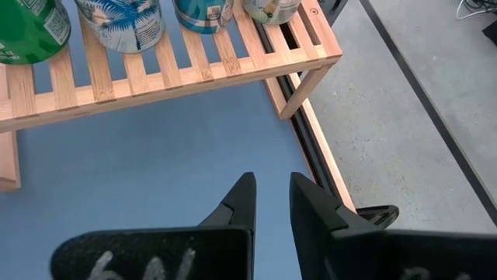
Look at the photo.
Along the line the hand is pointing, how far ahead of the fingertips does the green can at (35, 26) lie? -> 8.5 centimeters.
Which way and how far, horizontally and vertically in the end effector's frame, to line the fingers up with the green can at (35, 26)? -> 15.5 centimeters to the left, 7.0 centimeters up.
